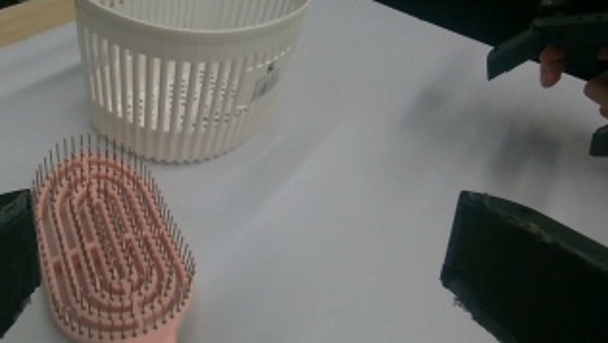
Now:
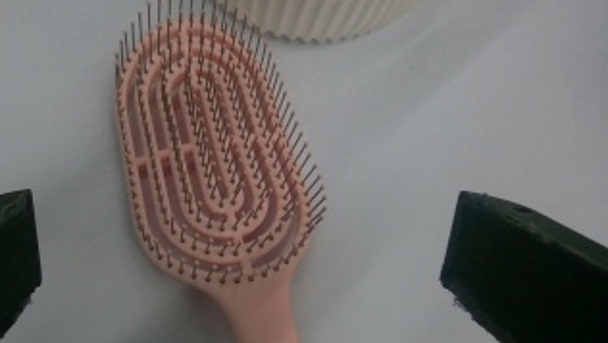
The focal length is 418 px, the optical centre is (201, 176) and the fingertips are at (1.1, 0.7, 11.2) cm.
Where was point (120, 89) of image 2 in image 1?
[36, 206]
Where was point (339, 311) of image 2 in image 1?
out of view
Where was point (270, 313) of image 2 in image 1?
out of view
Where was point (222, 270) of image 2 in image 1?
[122, 329]
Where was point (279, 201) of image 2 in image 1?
[165, 275]
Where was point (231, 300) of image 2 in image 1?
out of view
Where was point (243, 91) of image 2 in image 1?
[133, 200]
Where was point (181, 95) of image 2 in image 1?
[85, 207]
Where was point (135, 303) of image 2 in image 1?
out of view
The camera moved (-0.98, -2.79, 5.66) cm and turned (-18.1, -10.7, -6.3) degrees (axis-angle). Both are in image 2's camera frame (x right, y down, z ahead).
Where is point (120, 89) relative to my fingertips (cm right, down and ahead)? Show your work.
In image 1: (36, 206)
Lens distortion: small
Without the rotation = (36, 206) rotated by (18.1, 10.7, 6.3) degrees = (123, 60)
Shift in y = 60 − 89 = -29 px
Pixels from centre = 60 − 176 = -116 px
Depth = (focal length × move down − pixels from centre × move ahead) ÷ shift = (418 × (-2.79) − (-116) × 5.66) ÷ (-29) = (-1166.22 − (-656.56)) ÷ (-29) = -509.66 ÷ (-29) = 17.6 cm
Right of the camera = (x − centre x) × depth ÷ focal length = (120 − 201) × 17.6 ÷ 418 = -3.4 cm
Down from the camera = (y − centre y) × depth ÷ focal length = (89 − 176) × 17.6 ÷ 418 = -3.7 cm
From the fingertips = (right, down, depth) − fingertips = (-3.4, -3.7, 17.6) − (1.1, 0.7, 11.2) = (-4.5, -4.4, 6.4) cm
Between the fingers? no
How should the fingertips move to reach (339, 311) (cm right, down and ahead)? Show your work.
In image 1: out of view, so can't triangulate
Depth ≈ 15.7 cm
Right of the camera = (x − centre x) × depth ÷ focal length = (339 − 201) × 15.7 ÷ 418 = 5.2 cm
Down from the camera = (y − centre y) × depth ÷ focal length = (311 − 176) × 15.7 ÷ 418 = 5.1 cm
From the fingertips = (right, down, depth) − fingertips = (5.2, 5.1, 15.7) − (1.1, 0.7, 11.2) = (4.1, 4.4, 4.5) cm
Between the fingers? no
